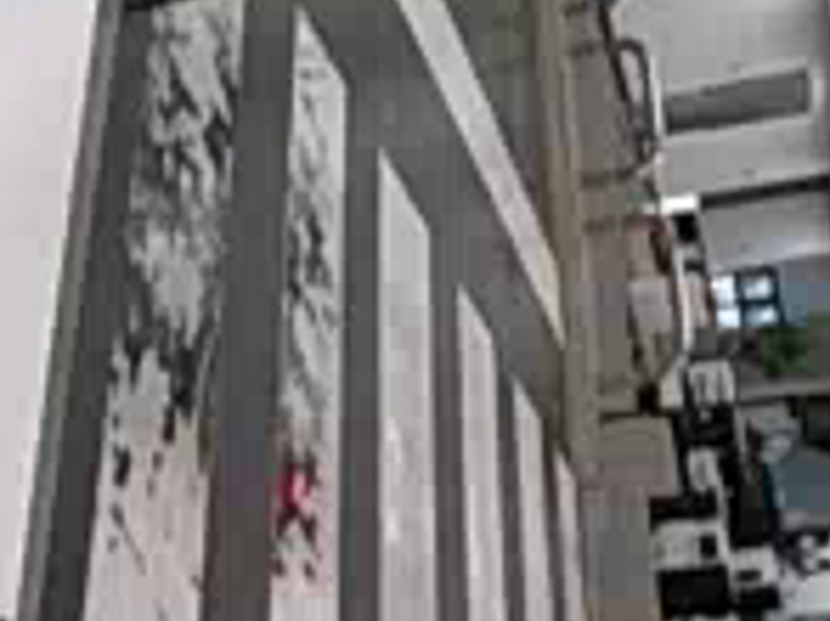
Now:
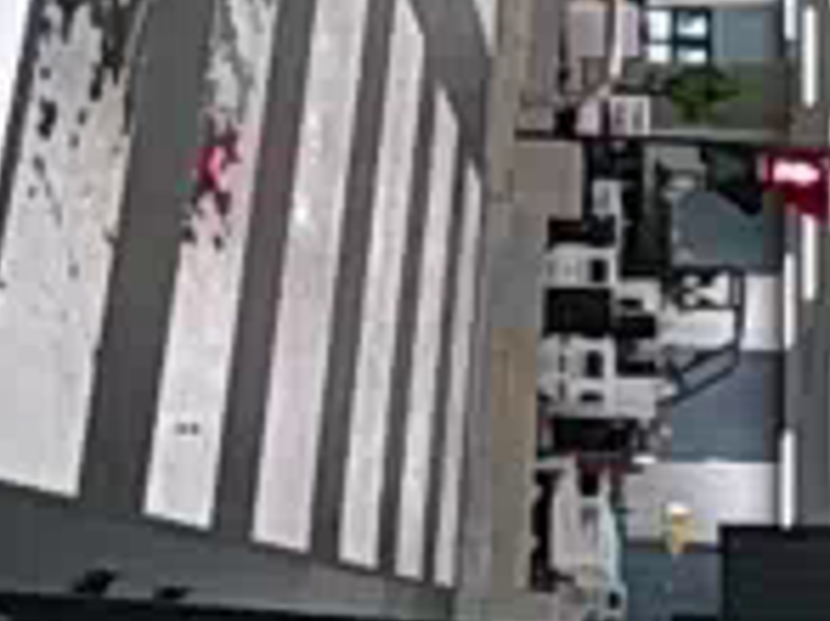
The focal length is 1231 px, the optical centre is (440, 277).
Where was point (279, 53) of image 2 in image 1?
[349, 371]
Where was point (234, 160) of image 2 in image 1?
[316, 484]
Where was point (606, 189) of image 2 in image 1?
[701, 460]
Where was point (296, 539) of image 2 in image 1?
out of view
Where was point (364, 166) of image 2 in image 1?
[449, 472]
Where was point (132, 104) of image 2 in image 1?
[207, 442]
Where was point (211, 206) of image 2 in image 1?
[298, 534]
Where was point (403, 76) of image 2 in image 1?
[477, 379]
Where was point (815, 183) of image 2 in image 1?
out of view
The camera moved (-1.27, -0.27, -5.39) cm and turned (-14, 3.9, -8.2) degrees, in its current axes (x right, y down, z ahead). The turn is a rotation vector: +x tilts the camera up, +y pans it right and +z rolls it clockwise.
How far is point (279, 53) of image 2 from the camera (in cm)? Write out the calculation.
In image 1: (349, 371)
Lens distortion: small
Corrected for the turn = (349, 371) rotated by (14, -3.9, 8.2) degrees = (271, 48)
Parallax in x = 271 - 279 = -8 px, too small to triangulate
Depth ≈ 338.1 cm
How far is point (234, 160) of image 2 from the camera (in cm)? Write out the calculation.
In image 1: (316, 484)
Lens distortion: small
Corrected for the turn = (316, 484) rotated by (14, -3.9, 8.2) degrees = (225, 157)
Parallax in x = 225 - 234 = -9 px, too small to triangulate
Depth ≈ 307.1 cm
